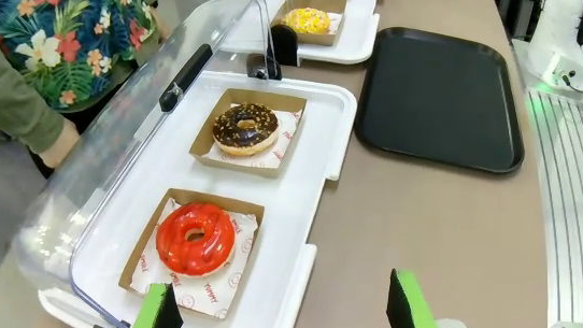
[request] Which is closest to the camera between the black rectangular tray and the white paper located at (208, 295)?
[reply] The white paper.
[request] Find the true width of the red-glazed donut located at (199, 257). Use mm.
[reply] 88 mm.
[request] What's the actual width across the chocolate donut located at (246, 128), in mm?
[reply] 91 mm.
